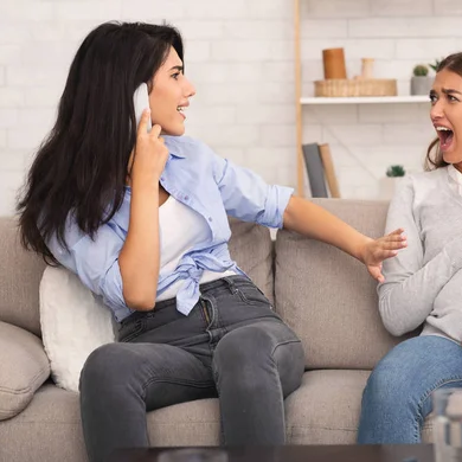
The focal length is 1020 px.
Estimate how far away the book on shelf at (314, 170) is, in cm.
372.3
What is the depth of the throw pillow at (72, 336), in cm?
235.7
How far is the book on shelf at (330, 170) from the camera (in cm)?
375.0
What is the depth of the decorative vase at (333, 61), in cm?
429.7
